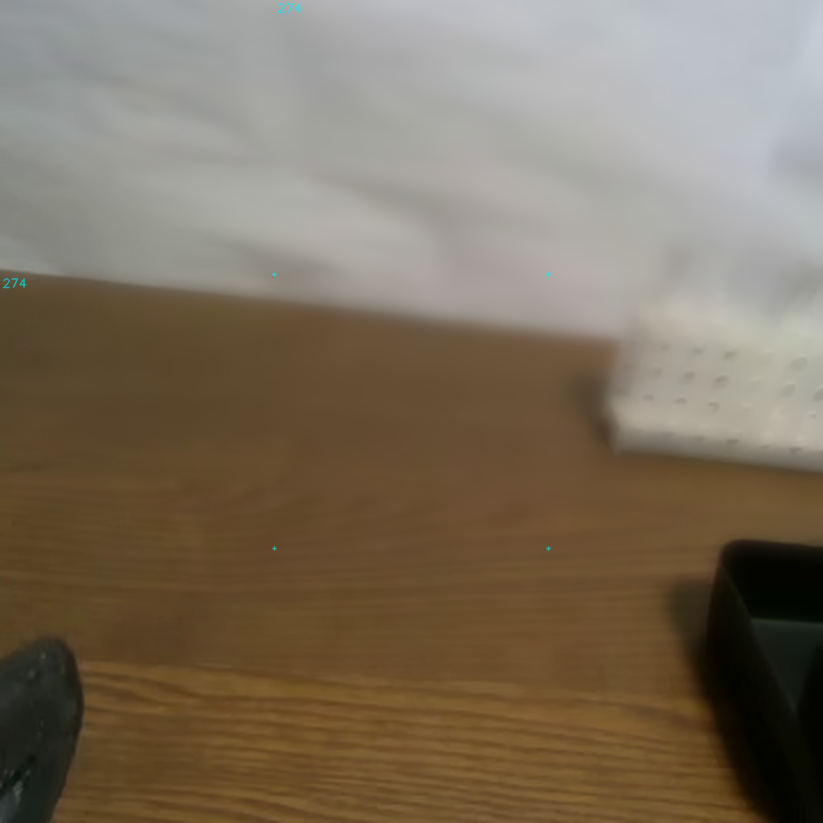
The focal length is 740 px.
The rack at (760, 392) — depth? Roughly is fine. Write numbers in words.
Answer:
forty-seven centimetres
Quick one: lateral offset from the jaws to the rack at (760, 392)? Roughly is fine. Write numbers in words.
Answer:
twenty centimetres to the right
